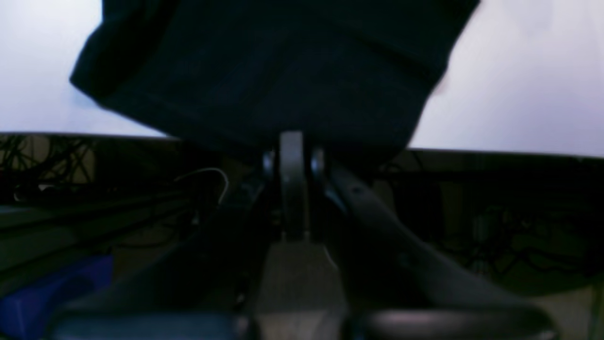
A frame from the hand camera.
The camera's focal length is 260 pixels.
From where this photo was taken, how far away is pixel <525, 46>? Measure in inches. Approximately 7.9 inches
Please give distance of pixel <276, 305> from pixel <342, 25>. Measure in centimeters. Approximately 89.0 centimeters
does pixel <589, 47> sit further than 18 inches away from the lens No
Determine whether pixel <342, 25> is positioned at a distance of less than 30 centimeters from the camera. Yes
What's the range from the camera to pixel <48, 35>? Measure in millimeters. Approximately 146 millimeters
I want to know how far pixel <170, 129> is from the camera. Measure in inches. Approximately 6.1 inches
